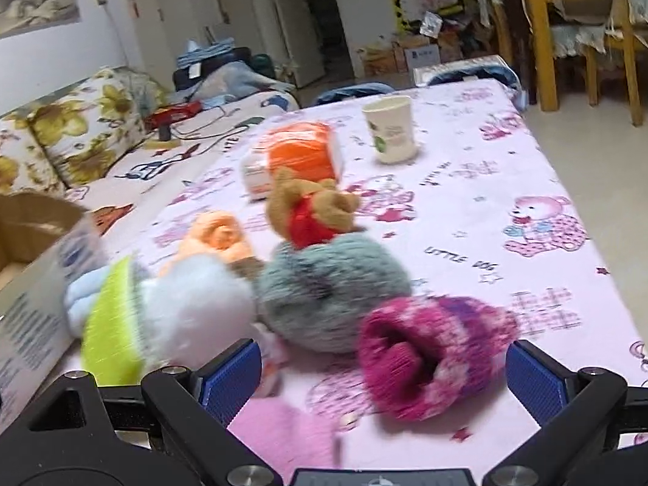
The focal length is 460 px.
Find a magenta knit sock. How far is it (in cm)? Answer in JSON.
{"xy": [435, 357], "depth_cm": 21.9}
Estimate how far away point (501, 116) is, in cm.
67.9
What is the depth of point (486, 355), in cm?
21.9
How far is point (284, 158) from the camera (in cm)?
54.1
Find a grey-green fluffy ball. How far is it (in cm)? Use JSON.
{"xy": [332, 296], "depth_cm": 26.0}
